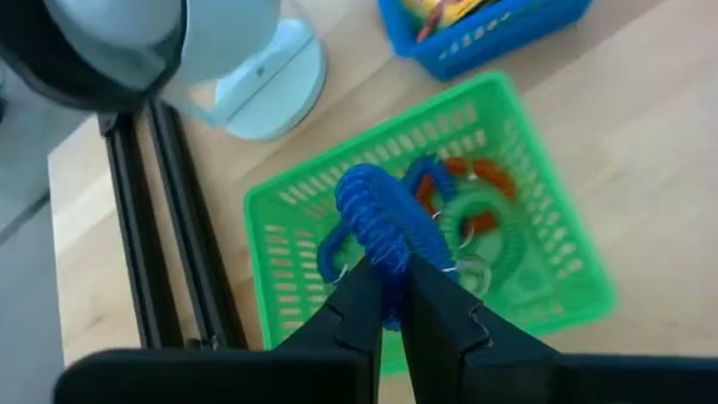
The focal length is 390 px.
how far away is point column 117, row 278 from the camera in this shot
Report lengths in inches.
13.5 in
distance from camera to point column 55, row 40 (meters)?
0.184 m
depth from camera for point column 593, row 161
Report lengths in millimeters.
205 mm
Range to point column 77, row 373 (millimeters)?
35 mm
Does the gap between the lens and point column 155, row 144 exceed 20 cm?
yes
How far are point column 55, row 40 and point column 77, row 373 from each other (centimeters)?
21.3 cm
